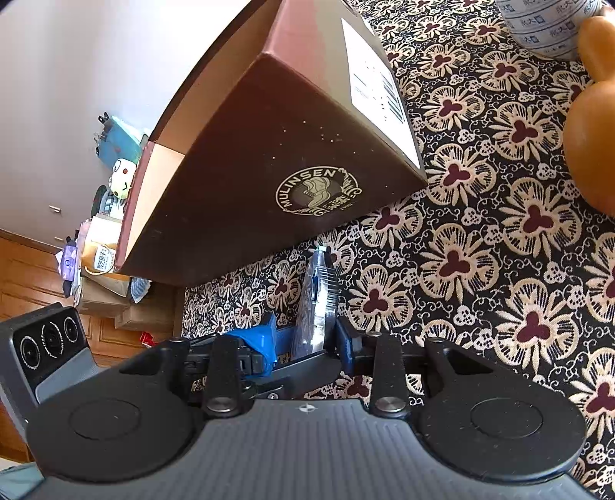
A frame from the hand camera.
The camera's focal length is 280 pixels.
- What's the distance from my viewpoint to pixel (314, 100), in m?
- That's 0.093 meters.
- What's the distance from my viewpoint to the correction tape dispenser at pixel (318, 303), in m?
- That's 0.141 meters.
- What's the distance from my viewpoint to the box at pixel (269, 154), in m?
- That's 0.115 meters.
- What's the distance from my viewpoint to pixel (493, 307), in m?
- That's 0.110 meters.
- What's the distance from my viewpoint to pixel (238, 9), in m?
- That's 0.468 meters.
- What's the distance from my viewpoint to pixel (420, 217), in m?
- That's 0.151 meters.
